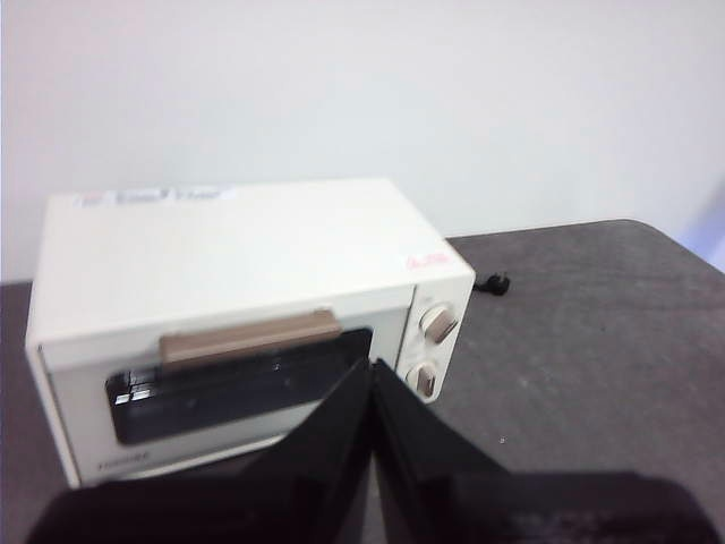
the point at (502, 367) z-depth ... 683 mm.
the point at (599, 71) → the point at (672, 397) length ... 533 mm.
the point at (258, 269) vs the point at (599, 71) farther ... The point at (599, 71).
farther of the point at (672, 397) and the point at (452, 112) ... The point at (452, 112).
the point at (99, 204) camera depth ... 489 mm.
Euclidean the point at (20, 303)–the point at (452, 112) ... 660 mm.
distance camera to the point at (20, 303) ... 668 mm.
